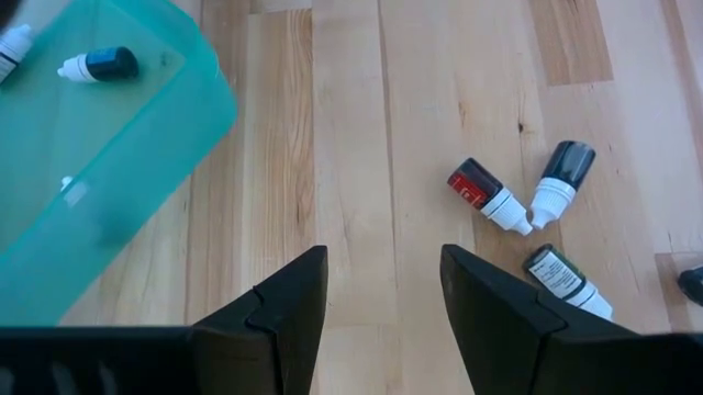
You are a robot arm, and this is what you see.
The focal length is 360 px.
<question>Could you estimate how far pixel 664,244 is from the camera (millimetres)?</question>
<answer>183 mm</answer>
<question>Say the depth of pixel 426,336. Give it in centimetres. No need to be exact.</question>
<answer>18 cm</answer>
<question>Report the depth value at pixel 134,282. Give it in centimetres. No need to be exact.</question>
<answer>21 cm</answer>
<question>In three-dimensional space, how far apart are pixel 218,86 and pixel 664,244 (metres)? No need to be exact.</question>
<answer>0.25 m</answer>
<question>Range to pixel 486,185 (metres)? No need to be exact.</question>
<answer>0.18 m</answer>
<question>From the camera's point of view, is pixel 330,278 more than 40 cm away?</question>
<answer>no</answer>
